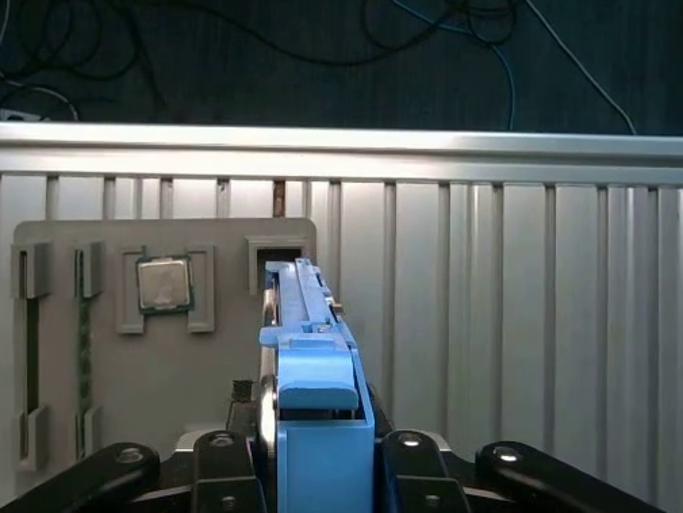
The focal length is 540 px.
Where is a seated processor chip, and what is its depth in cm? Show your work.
Location: (164, 284)
Endpoints: (162, 259), (166, 310)
Size in pixels = √((166 − 162)² + (310 − 259)²) = 51 px
Real size ≈ 3.4 cm
Distance = focal length × real size ÷ size in pixels = 540 × 3.4 ÷ 51 = 36.0 cm
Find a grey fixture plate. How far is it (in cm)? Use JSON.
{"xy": [211, 394], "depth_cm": 36.5}
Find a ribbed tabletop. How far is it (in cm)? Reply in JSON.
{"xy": [521, 314], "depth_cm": 38.6}
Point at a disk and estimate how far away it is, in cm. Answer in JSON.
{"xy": [313, 394], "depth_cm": 11.3}
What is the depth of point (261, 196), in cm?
38.0
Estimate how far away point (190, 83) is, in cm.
121.5
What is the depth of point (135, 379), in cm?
36.3
